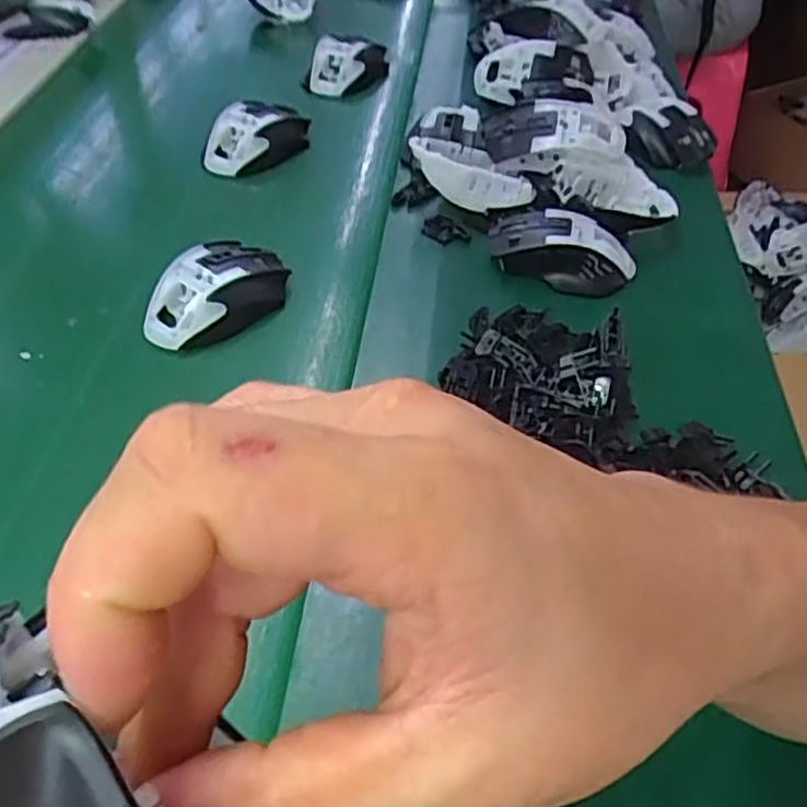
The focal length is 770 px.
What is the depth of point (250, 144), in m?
0.707
